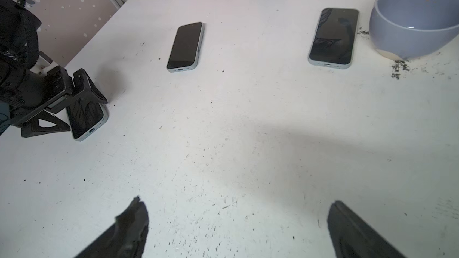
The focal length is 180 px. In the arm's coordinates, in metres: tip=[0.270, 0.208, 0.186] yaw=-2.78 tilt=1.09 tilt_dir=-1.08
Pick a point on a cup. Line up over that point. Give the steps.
Cup: at (424, 11)
Where the gripper would land: (270, 227)
Offset right in the picture ≈ 0.287 m
Offset up in the picture ≈ 0.278 m
Picture right, in the arm's axes = (cos(yaw), sin(yaw)) = (cos(-2.78), sin(-2.78)) = (-0.935, -0.354)
Picture up, in the arm's axes = (-sin(yaw), cos(yaw)) = (0.354, -0.935)
Move = offset right × picture right + offset up × picture up = 0.287 × (-0.935, -0.354) + 0.278 × (0.354, -0.935) = (-0.170, -0.362) m
New position = tip + move = (0.270, 0.208) + (-0.170, -0.362) = (0.100, -0.154) m
Distance to move = √((-0.170)² + (-0.362)²) = 0.400 m
Lined up before moving (within 0.02 m)? 0.400 ≥ 0.02, so no
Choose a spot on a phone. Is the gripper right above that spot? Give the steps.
Phone: at (331, 48)
Where the gripper would land: (270, 227)
Offset right in the picture ≈ 0.144 m
Offset up in the picture ≈ 0.265 m
Picture right, in the arm's axes = (cos(yaw), sin(yaw)) = (cos(-2.78), sin(-2.78)) = (-0.935, -0.354)
Picture up, in the arm's axes = (-sin(yaw), cos(yaw)) = (0.354, -0.935)
Move = offset right × picture right + offset up × picture up = 0.144 × (-0.935, -0.354) + 0.265 × (0.354, -0.935) = (-0.041, -0.299) m
New position = tip + move = (0.270, 0.208) + (-0.041, -0.299) = (0.229, -0.091) m
Distance to move = √((-0.041)² + (-0.299)²) = 0.302 m
Lined up (within 0.02 m)? 0.302 ≥ 0.02, so no
